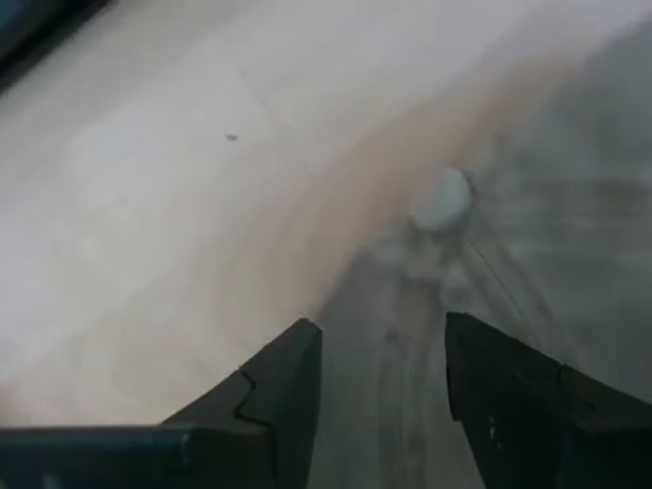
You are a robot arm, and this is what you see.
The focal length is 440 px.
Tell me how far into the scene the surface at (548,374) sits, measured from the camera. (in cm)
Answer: 7.0
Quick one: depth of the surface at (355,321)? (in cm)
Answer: 11.9
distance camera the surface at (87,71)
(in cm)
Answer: 11.7
